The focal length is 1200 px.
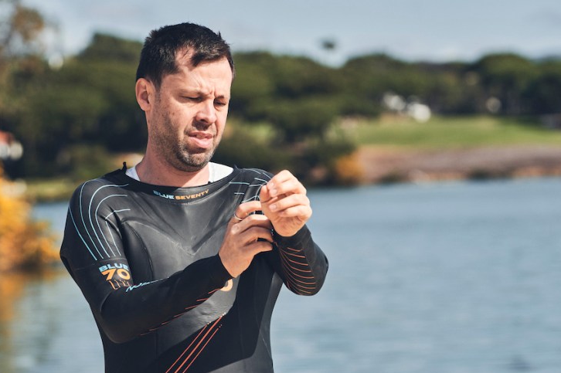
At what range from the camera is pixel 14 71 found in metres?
48.9

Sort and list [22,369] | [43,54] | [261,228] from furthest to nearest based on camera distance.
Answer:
[43,54] → [22,369] → [261,228]

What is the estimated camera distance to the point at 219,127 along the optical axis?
12.5ft

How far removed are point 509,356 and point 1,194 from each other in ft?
65.4

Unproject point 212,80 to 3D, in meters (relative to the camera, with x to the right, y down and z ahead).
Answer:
(-0.21, -0.33, 3.74)

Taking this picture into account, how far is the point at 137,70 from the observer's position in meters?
3.82

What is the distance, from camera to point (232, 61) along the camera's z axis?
3.86 metres

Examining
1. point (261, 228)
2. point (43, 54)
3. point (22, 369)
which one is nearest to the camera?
point (261, 228)

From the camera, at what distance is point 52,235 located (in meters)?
37.8

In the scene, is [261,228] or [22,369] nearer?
[261,228]

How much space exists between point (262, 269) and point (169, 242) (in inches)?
12.6

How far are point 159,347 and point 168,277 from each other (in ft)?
0.85

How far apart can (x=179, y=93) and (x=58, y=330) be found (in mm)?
20817

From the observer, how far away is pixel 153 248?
12.5 ft

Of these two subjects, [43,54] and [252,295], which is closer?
[252,295]

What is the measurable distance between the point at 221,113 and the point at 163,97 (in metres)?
0.19

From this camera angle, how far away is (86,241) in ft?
12.4

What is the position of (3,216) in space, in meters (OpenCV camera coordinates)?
(-7.97, 0.87, 34.44)

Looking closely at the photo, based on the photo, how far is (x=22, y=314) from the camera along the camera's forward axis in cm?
2659

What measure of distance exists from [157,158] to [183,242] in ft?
0.95

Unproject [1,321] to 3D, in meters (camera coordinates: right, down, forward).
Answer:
(-5.93, 2.88, 25.49)

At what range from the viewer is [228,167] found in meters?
4.10
